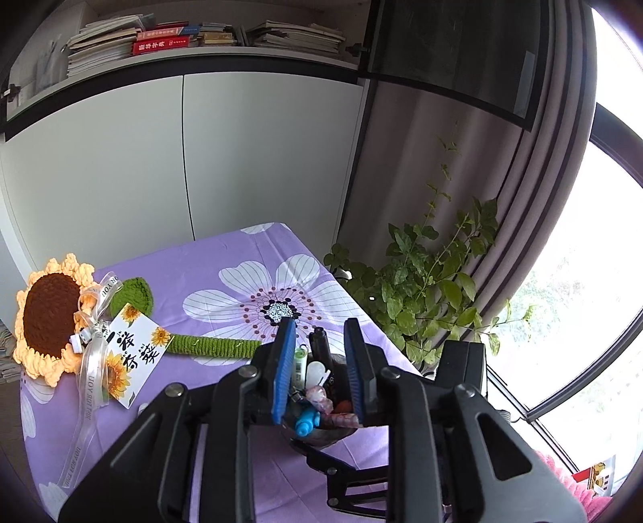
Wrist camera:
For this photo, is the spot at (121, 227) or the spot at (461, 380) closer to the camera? The spot at (461, 380)
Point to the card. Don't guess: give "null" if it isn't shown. (134, 354)
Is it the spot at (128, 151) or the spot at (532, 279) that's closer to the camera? The spot at (128, 151)
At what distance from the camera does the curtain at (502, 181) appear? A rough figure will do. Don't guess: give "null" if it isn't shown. Roughly 475 mm
